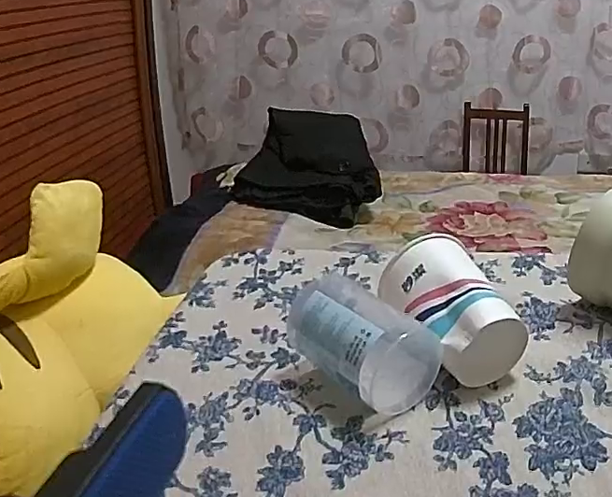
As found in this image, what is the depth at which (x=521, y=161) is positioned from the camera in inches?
82.64

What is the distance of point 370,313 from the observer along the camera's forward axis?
1.053 feet

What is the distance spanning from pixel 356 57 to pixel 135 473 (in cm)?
213.6

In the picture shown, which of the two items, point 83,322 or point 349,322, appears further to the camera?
point 83,322

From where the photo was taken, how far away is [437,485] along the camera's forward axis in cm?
26.5

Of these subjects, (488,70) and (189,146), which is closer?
(488,70)

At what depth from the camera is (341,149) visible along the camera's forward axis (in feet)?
4.39

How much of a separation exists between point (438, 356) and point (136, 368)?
203 millimetres

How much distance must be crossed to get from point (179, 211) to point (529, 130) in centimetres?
145.1

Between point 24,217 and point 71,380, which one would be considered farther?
point 24,217

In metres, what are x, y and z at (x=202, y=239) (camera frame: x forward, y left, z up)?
(1.113, 0.204, 0.016)

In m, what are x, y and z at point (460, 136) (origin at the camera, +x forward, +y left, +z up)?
(2.128, -0.587, 0.432)

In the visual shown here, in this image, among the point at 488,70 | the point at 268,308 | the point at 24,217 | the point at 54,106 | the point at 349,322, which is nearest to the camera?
the point at 349,322

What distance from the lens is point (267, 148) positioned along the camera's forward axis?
55.95 inches

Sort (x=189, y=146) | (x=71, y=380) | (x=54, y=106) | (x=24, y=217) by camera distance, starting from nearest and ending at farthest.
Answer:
(x=71, y=380) → (x=24, y=217) → (x=54, y=106) → (x=189, y=146)

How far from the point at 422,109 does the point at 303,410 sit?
6.361ft

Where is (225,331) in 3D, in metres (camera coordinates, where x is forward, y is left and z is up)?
(0.417, 0.060, -0.060)

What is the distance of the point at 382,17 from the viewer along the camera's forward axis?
200.2cm

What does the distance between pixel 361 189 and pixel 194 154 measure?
128.8cm

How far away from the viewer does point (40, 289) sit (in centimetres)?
62.0

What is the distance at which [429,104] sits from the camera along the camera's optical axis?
2.10m

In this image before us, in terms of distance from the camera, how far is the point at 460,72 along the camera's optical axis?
6.656 ft

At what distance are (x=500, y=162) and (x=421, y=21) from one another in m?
0.63
